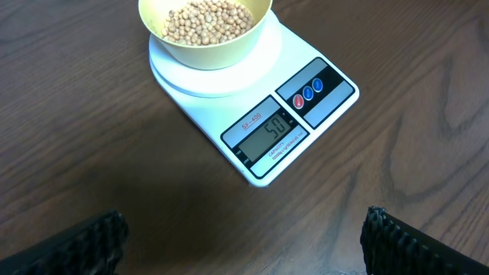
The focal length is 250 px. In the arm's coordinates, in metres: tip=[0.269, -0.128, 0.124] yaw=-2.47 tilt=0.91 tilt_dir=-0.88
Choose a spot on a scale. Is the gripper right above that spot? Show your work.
Scale: pixel (262, 104)
Spot straight below the gripper: (248, 244)
Offset right in the picture ≈ 0.013 m
Offset up in the picture ≈ 0.126 m
Picture right, in the arm's axes = (cos(yaw), sin(yaw)) = (cos(-2.47), sin(-2.47)) = (-0.783, -0.622)
Picture up, in the arm's axes = (-sin(yaw), cos(yaw)) = (0.622, -0.783)
Move = offset right · picture right + offset up · picture up = 0.013 · (-0.783, -0.622) + 0.126 · (0.622, -0.783) = (0.068, -0.107) m
Goal = tip + move = (0.269, -0.128) + (0.068, -0.107) = (0.337, -0.235) m
Distance to move = √(0.068² + (-0.107)²) = 0.127 m
Lined up (within 0.02 m)? 0.127 ≥ 0.02, so no
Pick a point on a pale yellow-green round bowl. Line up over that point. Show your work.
Pale yellow-green round bowl: pixel (216, 56)
Spot straight below the gripper: (248, 244)
Offset right in the picture ≈ -0.027 m
Offset up in the picture ≈ 0.145 m
Picture right, in the arm's axes = (cos(yaw), sin(yaw)) = (cos(-2.47), sin(-2.47)) = (-0.783, -0.622)
Picture up, in the arm's axes = (-sin(yaw), cos(yaw)) = (0.622, -0.783)
Move = offset right · picture right + offset up · picture up = -0.027 · (-0.783, -0.622) + 0.145 · (0.622, -0.783) = (0.111, -0.097) m
Goal = tip + move = (0.269, -0.128) + (0.111, -0.097) = (0.380, -0.225) m
Distance to move = √(0.111² + (-0.097)²) = 0.147 m
Lined up to begin with (within 0.02 m)? 0.147 ≥ 0.02, so no
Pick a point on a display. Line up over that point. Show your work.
Display: pixel (273, 129)
Spot straight below the gripper: (248, 244)
Offset right in the picture ≈ 0.024 m
Offset up in the picture ≈ 0.100 m
Picture right, in the arm's axes = (cos(yaw), sin(yaw)) = (cos(-2.47), sin(-2.47)) = (-0.783, -0.622)
Picture up, in the arm's axes = (-sin(yaw), cos(yaw)) = (0.622, -0.783)
Move = offset right · picture right + offset up · picture up = 0.024 · (-0.783, -0.622) + 0.100 · (0.622, -0.783) = (0.043, -0.093) m
Goal = tip + move = (0.269, -0.128) + (0.043, -0.093) = (0.312, -0.221) m
Distance to move = √(0.043² + (-0.093)²) = 0.102 m
Lined up to begin with (within 0.02 m)? 0.102 ≥ 0.02, so no
